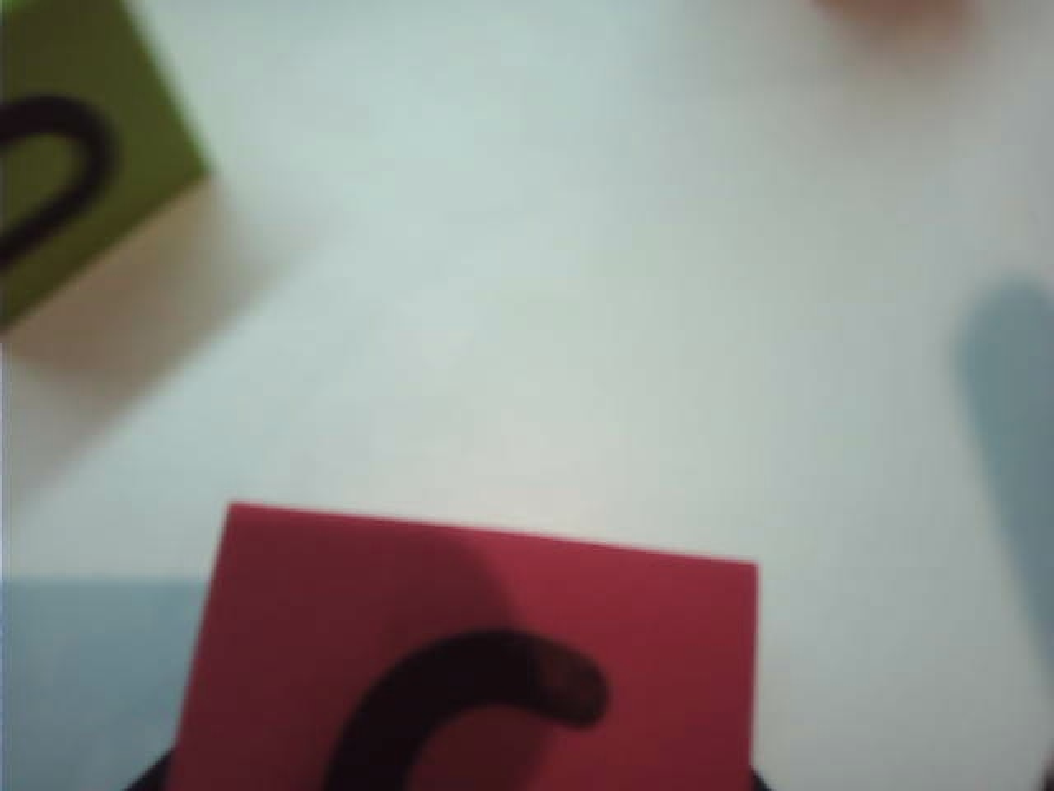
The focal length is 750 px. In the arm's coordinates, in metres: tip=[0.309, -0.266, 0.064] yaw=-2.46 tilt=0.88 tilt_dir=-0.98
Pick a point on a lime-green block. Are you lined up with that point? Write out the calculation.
Lime-green block: at (96, 140)
Spot straight below the gripper: (468, 697)
Gap right in the image: about -0.062 m
Gap up in the image: about 0.079 m
Image right, in the arm's axes = (cos(yaw), sin(yaw)) = (cos(-2.46), sin(-2.46)) = (-0.777, -0.630)
Image up, in the arm's axes = (-sin(yaw), cos(yaw)) = (0.630, -0.777)
Move = gap right * image right + gap up * image up = -0.062 * (-0.777, -0.630) + 0.079 * (0.630, -0.777) = (0.098, -0.022) m
New position = tip + move = (0.309, -0.266) + (0.098, -0.022) = (0.407, -0.288) m
Distance to move = sqrt(0.098^2 + (-0.022)^2) = 0.100 m
Lined up (within 0.02 m)? 0.100 >= 0.02, so no
